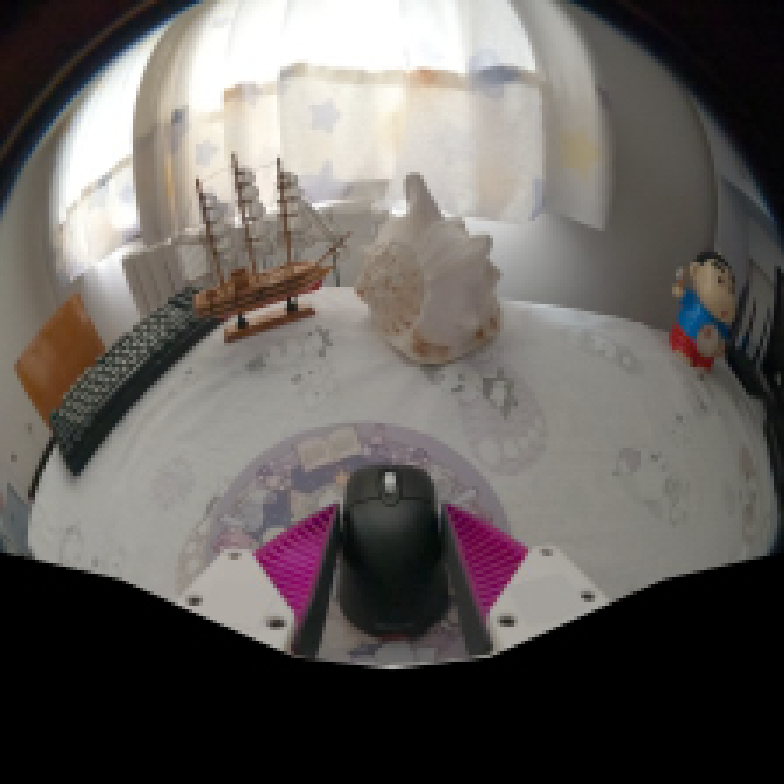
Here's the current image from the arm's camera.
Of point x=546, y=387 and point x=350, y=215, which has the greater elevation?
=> Point x=350, y=215
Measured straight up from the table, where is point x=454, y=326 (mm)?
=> 40 mm
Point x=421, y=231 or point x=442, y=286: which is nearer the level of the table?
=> Point x=442, y=286
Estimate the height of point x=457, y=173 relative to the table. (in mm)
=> 185 mm
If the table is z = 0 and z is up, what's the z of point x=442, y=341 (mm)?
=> 22 mm
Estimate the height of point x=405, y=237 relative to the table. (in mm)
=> 117 mm
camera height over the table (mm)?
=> 210 mm
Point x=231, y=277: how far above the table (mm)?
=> 89 mm
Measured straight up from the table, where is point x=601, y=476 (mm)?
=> 0 mm
